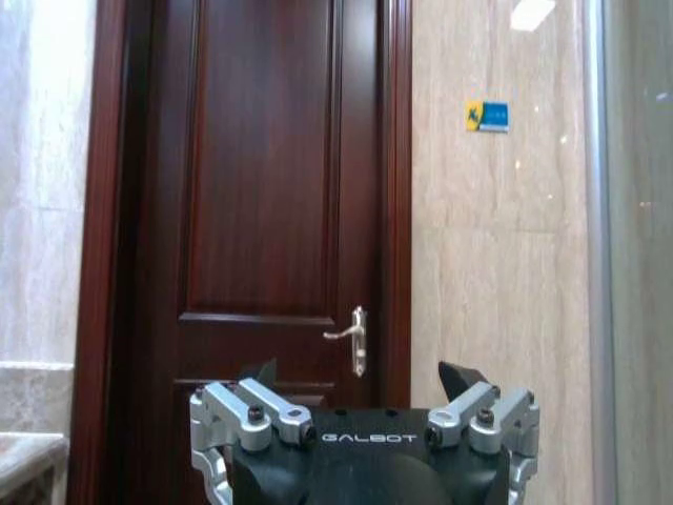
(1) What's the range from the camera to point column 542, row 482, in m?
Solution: 0.836 metres
